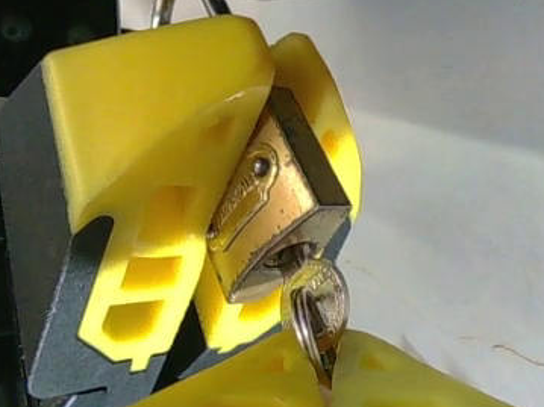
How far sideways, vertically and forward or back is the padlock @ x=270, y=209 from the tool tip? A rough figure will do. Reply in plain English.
Shift 9 mm to the left, 23 mm up and 9 mm forward.
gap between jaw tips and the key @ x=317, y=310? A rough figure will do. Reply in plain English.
It measures 13 mm.
